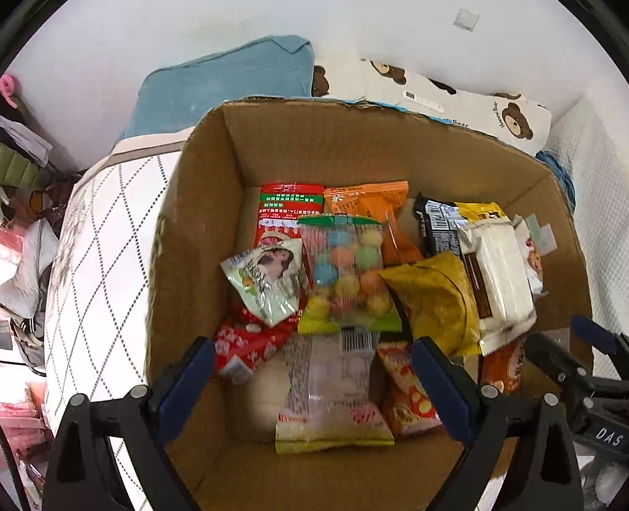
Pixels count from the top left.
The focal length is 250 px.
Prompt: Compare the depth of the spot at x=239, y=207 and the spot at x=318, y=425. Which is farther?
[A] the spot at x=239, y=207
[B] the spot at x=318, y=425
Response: A

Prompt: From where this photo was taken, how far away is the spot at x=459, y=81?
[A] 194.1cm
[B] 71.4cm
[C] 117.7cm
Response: B

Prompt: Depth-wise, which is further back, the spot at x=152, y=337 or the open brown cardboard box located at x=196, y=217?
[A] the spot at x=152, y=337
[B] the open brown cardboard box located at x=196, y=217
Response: B

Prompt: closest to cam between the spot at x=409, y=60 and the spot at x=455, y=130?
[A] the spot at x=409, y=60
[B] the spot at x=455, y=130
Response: B

